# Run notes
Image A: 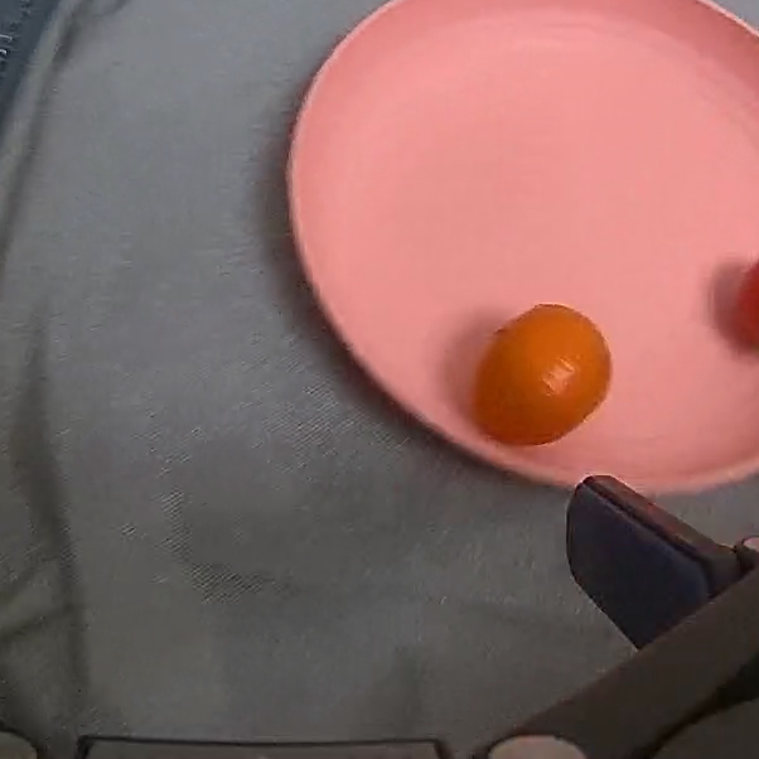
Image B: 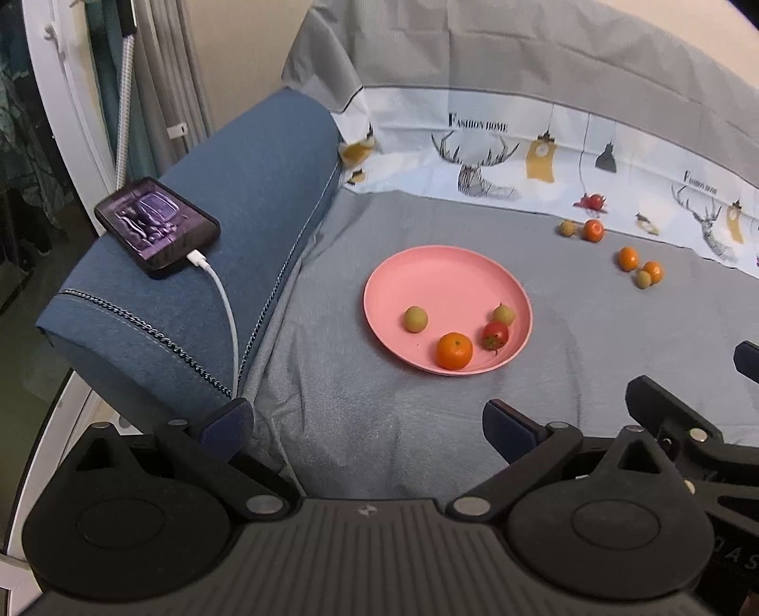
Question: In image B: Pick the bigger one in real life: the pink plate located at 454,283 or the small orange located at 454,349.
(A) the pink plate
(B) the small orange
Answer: (A) the pink plate

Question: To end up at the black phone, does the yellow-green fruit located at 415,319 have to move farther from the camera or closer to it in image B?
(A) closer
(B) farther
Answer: (A) closer

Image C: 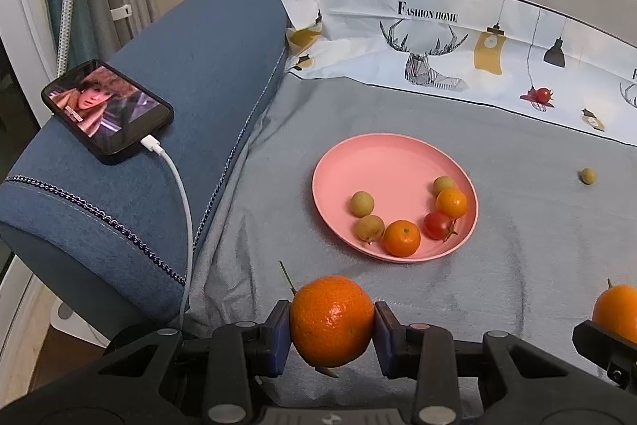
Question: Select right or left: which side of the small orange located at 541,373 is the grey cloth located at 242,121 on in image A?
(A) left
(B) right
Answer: (A) left

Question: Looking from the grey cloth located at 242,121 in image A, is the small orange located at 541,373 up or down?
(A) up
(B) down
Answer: (B) down

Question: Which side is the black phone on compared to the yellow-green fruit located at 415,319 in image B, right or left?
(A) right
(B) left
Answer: (B) left

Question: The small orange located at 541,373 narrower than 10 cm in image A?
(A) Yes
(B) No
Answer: (A) Yes

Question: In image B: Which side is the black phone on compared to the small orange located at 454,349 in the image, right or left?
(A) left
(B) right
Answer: (A) left

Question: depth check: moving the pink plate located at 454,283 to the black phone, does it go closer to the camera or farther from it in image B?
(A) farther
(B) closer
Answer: (B) closer

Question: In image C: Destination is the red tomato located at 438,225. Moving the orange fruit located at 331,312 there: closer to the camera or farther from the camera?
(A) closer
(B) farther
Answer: (B) farther

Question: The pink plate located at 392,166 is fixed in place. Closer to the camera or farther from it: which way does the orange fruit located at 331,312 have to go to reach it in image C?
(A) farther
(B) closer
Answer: (A) farther

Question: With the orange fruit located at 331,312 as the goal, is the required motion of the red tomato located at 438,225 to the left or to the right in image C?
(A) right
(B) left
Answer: (B) left

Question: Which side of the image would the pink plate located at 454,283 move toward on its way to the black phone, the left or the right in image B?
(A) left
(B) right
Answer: (A) left

